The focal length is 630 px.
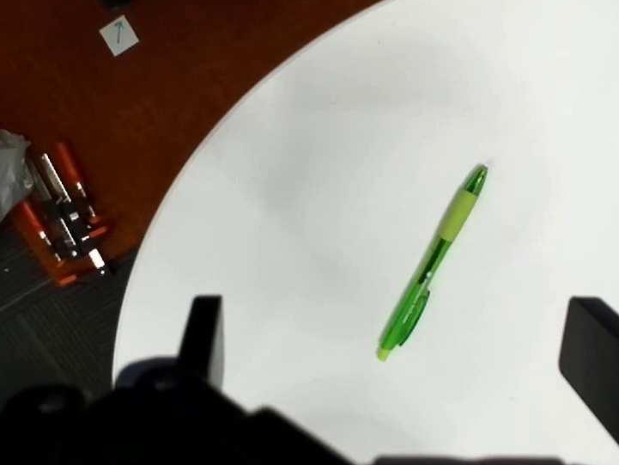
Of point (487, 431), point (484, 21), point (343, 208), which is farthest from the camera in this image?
point (487, 431)

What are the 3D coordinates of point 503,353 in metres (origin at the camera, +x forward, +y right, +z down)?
(0.409, 0.123, 0.078)

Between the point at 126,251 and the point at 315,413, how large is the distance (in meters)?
0.814

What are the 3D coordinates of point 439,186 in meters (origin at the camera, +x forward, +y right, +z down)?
(0.382, 0.077, -0.027)

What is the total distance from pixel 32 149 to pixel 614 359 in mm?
1132

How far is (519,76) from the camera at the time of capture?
36.1 cm

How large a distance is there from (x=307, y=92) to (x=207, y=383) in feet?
0.913

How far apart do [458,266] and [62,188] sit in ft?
2.966

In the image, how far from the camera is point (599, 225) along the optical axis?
38.6cm

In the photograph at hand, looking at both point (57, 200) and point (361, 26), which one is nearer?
point (361, 26)

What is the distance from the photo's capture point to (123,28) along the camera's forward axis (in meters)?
1.051

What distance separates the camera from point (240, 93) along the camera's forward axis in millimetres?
1076

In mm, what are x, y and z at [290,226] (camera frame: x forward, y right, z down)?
(391, -12, -4)

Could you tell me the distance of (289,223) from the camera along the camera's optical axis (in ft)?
1.282

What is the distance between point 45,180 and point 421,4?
0.934 meters

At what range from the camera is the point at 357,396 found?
16.42 inches

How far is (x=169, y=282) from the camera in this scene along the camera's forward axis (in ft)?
1.317

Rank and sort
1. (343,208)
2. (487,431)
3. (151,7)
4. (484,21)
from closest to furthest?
(484,21) → (343,208) → (487,431) → (151,7)

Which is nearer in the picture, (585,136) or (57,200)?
(585,136)

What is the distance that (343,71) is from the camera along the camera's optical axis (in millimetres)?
367

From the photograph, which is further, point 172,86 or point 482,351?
point 172,86

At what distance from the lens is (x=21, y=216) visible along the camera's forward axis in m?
1.135

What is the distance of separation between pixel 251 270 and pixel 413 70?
154 millimetres
